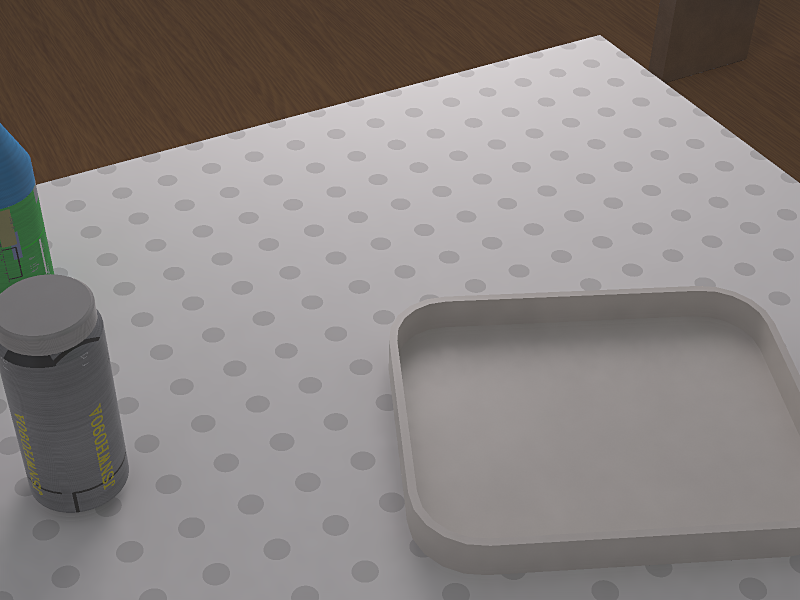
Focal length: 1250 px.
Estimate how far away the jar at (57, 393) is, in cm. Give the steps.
Physical span ≈ 6.0 cm
Edges: (8, 402), (113, 384)
Span in the image = √((113 − 8)² + (402 − 384)²) = 107 px
Depth = focal length × physical span / span in the image = 1250 × 6.0 / 107 = 70.1 cm
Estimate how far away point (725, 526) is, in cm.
74.7
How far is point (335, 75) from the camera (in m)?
2.457
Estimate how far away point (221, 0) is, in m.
2.688
